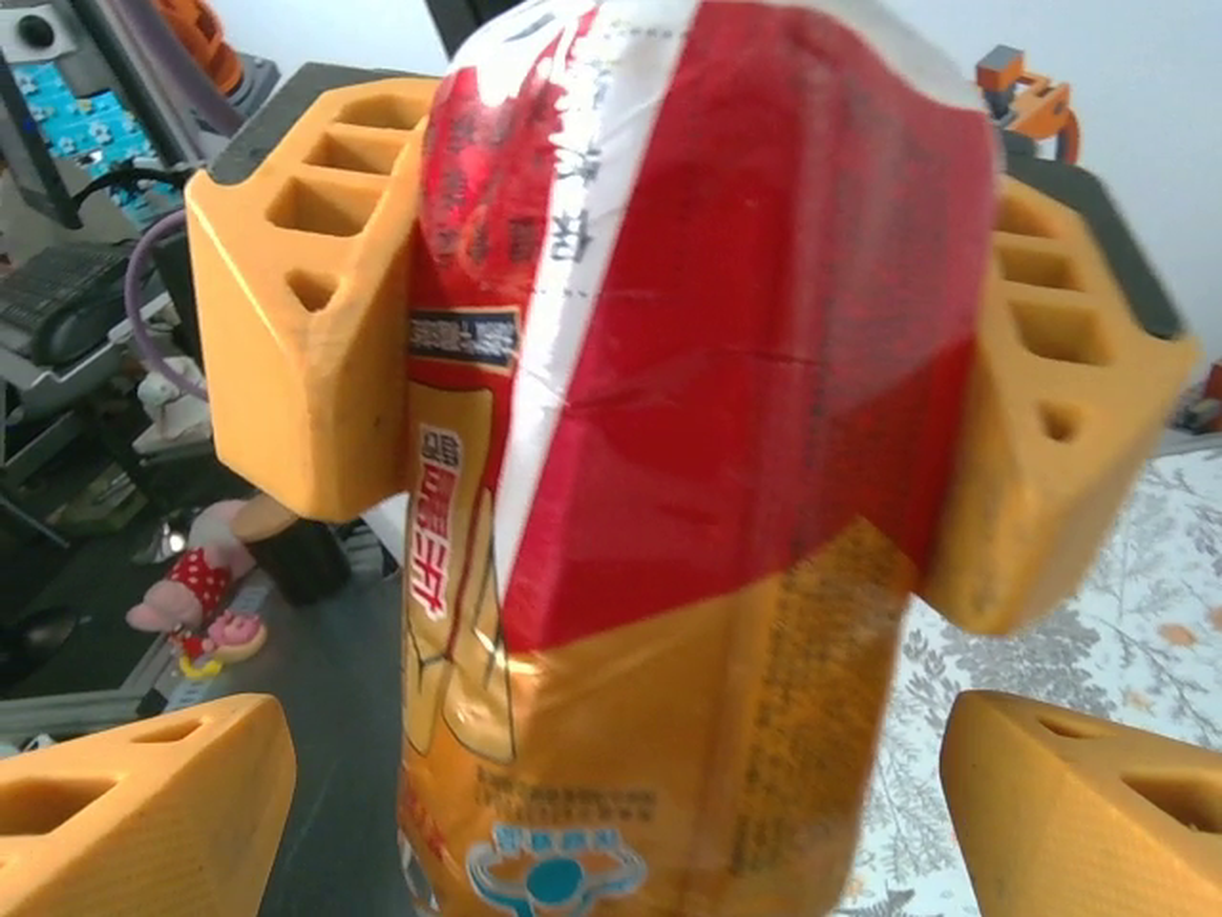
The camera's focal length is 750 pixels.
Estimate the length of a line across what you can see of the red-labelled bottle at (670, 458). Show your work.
True size ~ 5.6 cm
Edges: (413, 454), (950, 463)
Size in pixels = sqrt((950 - 413)**2 + (463 - 454)**2) = 537 px
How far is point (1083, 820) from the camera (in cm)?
6.8
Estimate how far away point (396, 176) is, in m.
0.086
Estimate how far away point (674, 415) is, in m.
0.065
